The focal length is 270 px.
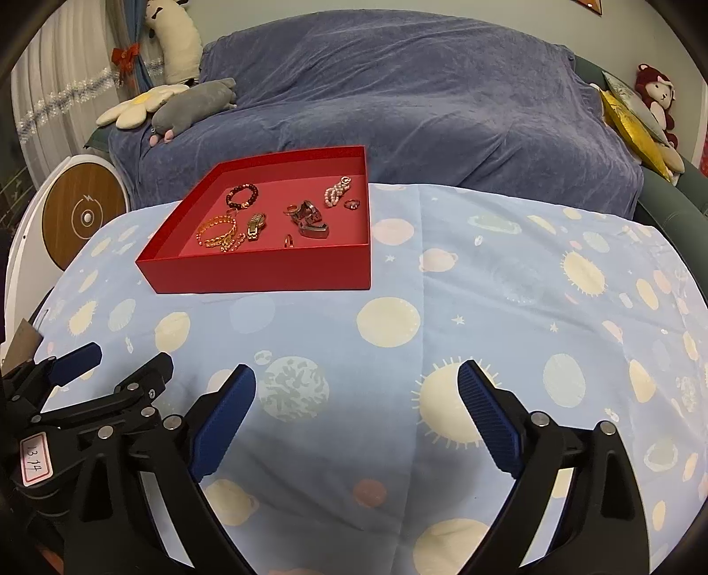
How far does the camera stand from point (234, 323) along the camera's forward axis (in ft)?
0.72

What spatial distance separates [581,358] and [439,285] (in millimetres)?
152

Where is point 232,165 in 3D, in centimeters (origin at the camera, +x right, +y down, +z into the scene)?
(-19.5, -19.6, 37.5)

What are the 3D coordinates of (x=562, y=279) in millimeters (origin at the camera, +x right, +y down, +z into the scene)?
(222, -9, 230)

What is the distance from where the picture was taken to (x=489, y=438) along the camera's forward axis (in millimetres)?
73

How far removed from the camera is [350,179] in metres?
0.36

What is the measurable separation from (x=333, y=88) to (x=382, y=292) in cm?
105.2

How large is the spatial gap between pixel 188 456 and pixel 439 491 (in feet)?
0.47

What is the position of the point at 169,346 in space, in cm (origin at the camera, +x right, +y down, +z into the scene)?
(-16.9, 5.4, 20.3)

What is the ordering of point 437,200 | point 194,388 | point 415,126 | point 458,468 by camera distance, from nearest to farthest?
point 458,468 → point 194,388 → point 437,200 → point 415,126

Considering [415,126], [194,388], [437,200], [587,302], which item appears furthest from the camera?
[415,126]

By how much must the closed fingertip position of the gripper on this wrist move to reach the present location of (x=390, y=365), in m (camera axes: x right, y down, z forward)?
(0.024, 0.019, 0.060)

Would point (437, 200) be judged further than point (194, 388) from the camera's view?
Yes

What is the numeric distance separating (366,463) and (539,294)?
0.21m

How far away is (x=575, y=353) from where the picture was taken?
174 millimetres

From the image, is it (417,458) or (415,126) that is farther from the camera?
(415,126)

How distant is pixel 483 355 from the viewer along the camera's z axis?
0.613 feet

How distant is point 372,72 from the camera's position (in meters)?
0.85

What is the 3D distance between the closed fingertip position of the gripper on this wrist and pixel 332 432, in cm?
6.6

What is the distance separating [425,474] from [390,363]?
0.08m

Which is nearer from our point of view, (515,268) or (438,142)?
(515,268)

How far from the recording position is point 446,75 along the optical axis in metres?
0.82

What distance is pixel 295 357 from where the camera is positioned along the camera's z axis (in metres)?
0.20

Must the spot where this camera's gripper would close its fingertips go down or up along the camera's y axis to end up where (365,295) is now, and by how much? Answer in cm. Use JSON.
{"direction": "up", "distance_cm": 3.0}

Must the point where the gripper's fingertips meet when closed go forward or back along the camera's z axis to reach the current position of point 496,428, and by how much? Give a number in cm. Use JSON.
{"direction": "back", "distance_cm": 5.9}

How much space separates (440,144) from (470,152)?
9.3 centimetres

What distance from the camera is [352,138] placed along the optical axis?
0.71 metres
